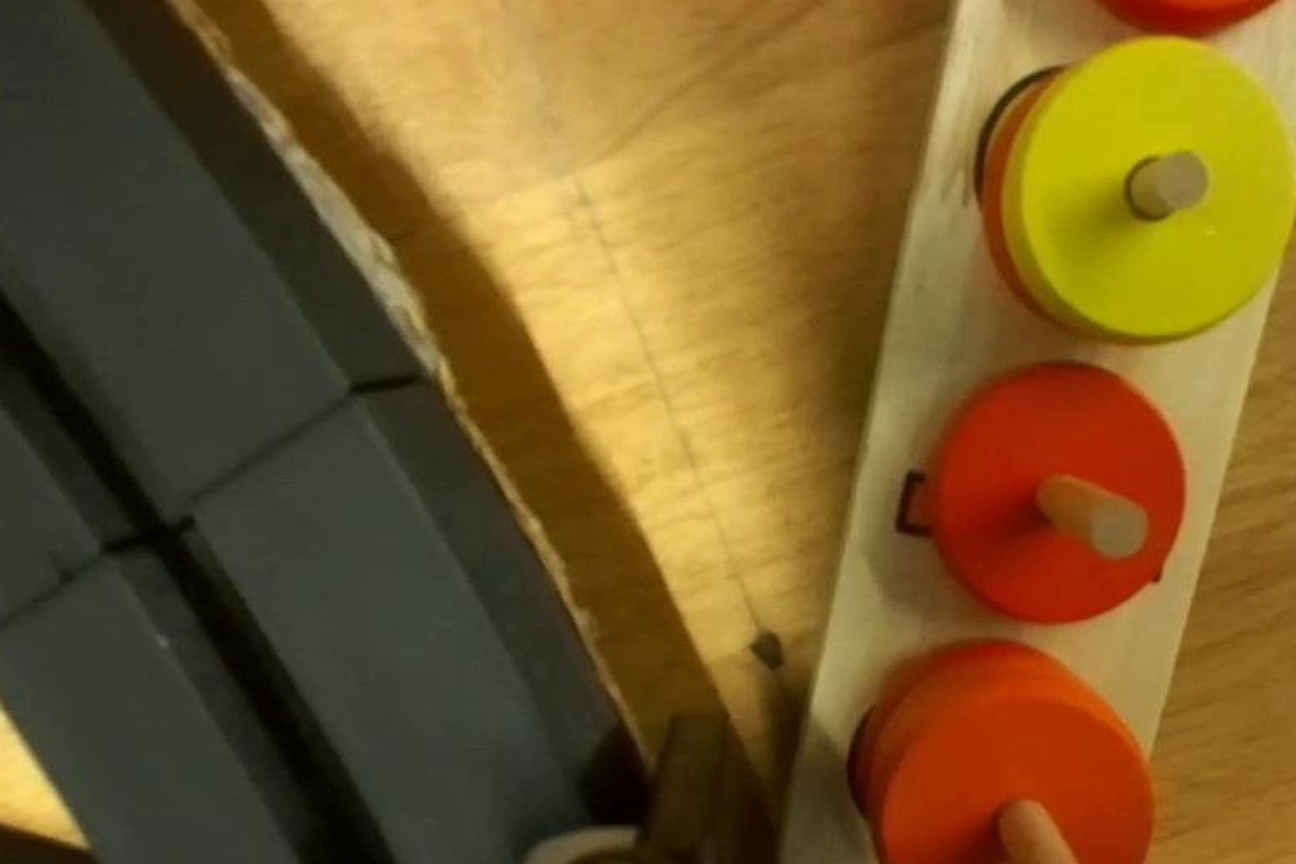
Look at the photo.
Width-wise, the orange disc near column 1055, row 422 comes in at four centimetres.
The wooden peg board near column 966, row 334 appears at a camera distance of seventeen centimetres.
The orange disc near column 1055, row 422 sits seventeen centimetres from the camera.
